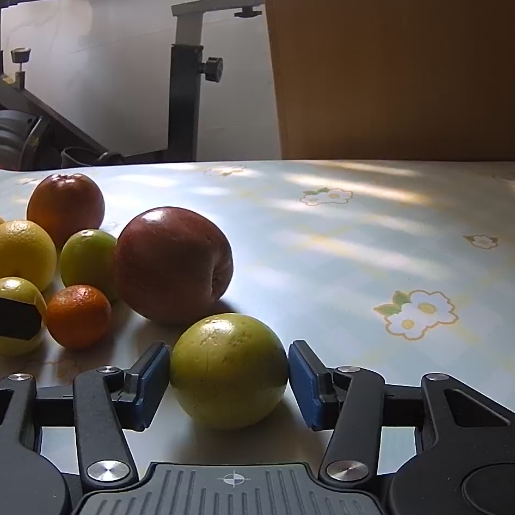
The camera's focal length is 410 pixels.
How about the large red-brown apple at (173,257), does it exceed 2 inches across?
yep
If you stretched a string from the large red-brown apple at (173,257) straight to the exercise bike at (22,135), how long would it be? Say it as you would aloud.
thirty-nine inches
